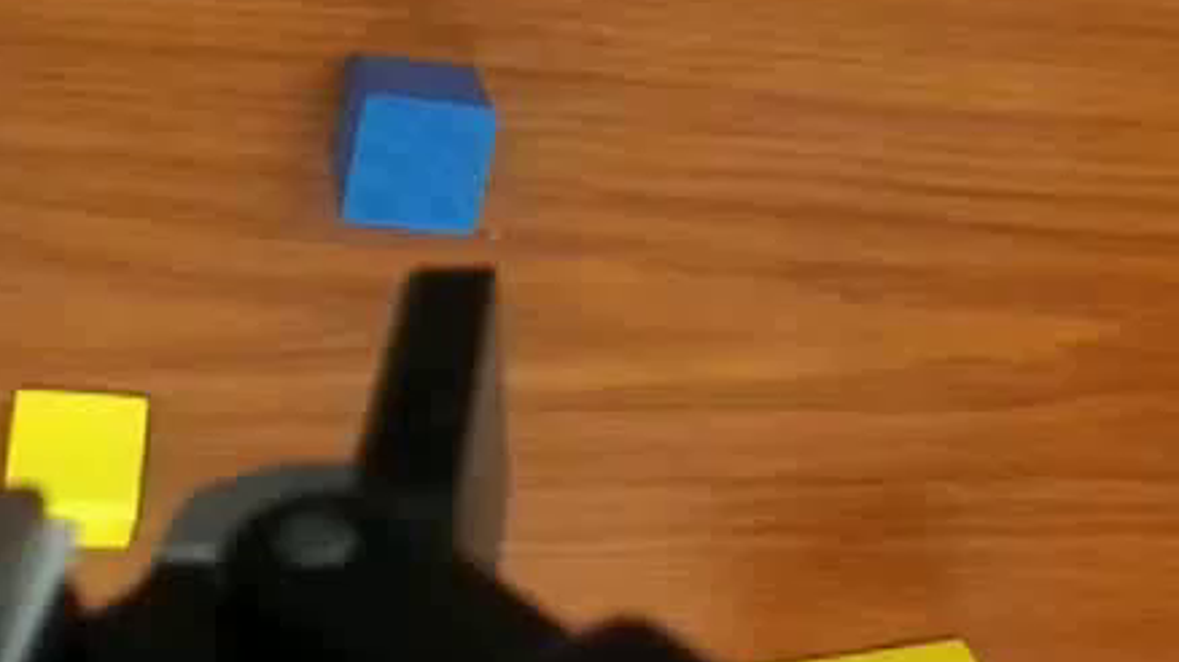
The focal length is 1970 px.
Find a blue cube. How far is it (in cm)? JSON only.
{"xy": [418, 114], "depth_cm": 42.2}
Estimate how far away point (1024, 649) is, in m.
0.554
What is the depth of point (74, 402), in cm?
45.5
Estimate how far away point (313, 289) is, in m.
0.464
